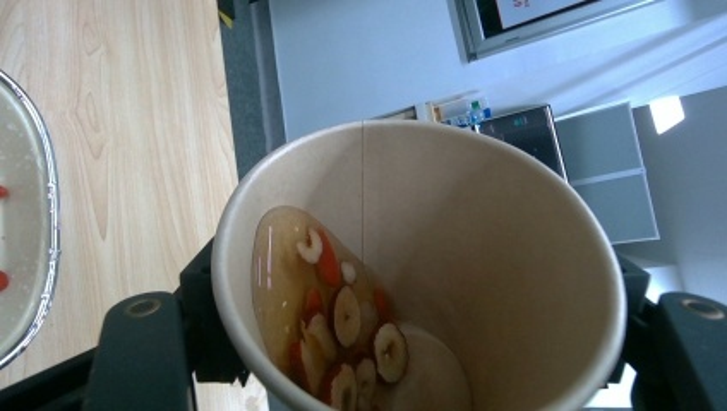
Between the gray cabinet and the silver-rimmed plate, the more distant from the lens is the gray cabinet.
